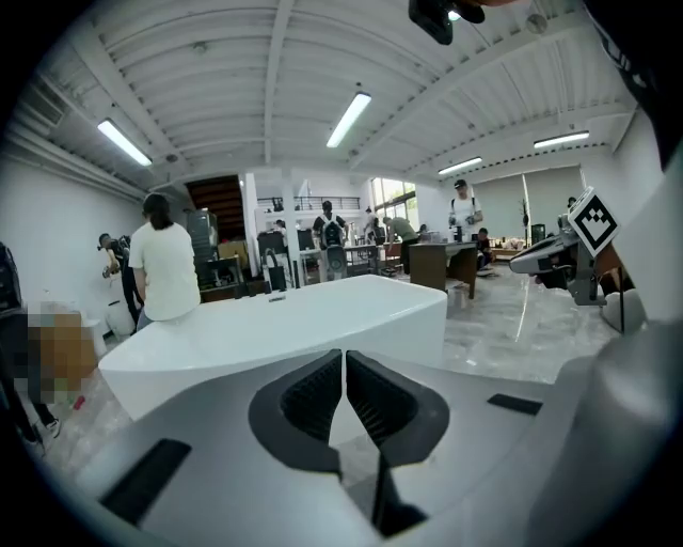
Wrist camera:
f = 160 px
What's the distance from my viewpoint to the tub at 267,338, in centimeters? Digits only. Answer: 45
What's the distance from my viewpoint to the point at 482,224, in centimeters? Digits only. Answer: 415
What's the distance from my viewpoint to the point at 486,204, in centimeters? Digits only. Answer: 388
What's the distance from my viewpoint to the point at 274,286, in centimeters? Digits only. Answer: 269
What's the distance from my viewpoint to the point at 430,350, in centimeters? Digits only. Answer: 61
